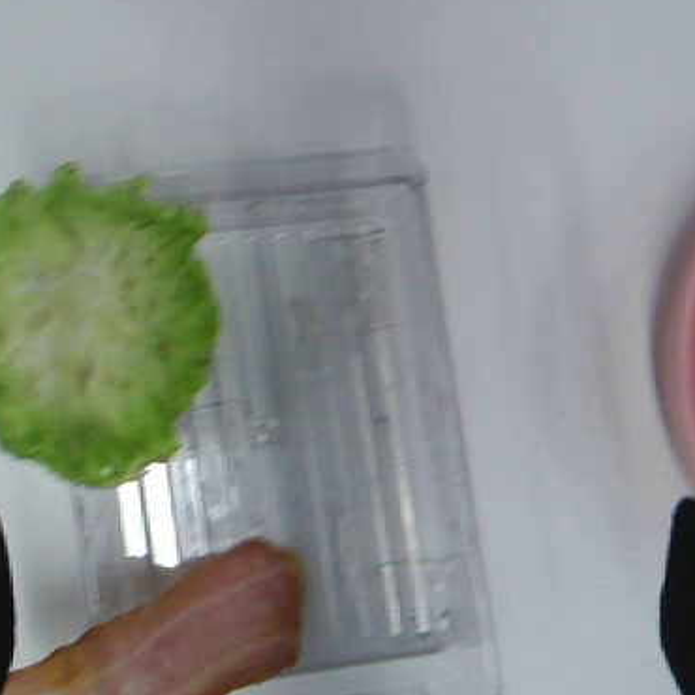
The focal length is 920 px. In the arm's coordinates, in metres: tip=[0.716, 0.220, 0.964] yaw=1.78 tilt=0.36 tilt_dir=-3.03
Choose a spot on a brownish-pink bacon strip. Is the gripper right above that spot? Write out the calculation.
Brownish-pink bacon strip: pixel (111, 694)
Going straight down, the gripper lands at: (298, 403)
Offset right in the picture: about -0.059 m
Offset up in the picture: about -0.088 m
Picture right, in the arm's axes = (cos(yaw), sin(yaw)) = (cos(1.78), sin(1.78)) = (-0.208, 0.978)
Picture up, in the arm's axes = (-sin(yaw), cos(yaw)) = (-0.978, -0.208)
Move = offset right * picture right + offset up * picture up = -0.059 * (-0.208, 0.978) + (-0.088) * (-0.978, -0.208) = (0.098, -0.039) m
New position = tip + move = (0.716, 0.220) + (0.098, -0.039) = (0.814, 0.181) m
Distance to move = sqrt(0.098^2 + (-0.039)^2) = 0.105 m
Lined up (within 0.02 m)? 0.105 >= 0.02, so no
